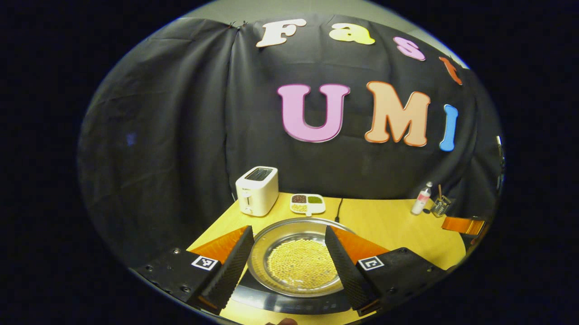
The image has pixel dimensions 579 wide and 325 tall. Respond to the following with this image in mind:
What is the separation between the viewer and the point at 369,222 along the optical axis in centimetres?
48.8

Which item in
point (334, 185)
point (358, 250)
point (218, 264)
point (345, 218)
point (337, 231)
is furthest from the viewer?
point (334, 185)

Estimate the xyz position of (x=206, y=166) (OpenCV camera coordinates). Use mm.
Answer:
(-419, 10, 646)

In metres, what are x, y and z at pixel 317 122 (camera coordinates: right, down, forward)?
(0.120, -0.208, 0.588)

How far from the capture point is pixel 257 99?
0.62 m

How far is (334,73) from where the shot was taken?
0.50 m

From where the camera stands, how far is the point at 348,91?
1.659 feet

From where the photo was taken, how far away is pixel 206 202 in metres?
0.66

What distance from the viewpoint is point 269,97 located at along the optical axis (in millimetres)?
608

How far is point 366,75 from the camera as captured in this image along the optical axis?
0.46 meters

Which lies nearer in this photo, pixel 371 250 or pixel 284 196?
pixel 371 250

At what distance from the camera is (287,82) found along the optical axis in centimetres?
56.6

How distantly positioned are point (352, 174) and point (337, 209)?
192 mm

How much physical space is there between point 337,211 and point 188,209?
0.71m

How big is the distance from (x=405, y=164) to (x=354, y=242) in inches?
26.85

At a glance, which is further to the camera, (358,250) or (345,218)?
(345,218)

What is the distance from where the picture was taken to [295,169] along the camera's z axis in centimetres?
67.9

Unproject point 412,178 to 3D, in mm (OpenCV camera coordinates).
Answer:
(653, 84, 561)

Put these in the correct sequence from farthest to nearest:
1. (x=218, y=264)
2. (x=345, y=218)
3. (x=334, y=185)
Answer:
(x=334, y=185), (x=345, y=218), (x=218, y=264)

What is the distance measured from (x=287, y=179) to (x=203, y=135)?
1.596ft

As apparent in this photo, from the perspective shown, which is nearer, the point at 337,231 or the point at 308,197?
the point at 337,231

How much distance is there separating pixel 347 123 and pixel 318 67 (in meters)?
0.33

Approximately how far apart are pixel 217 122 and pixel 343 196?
774mm
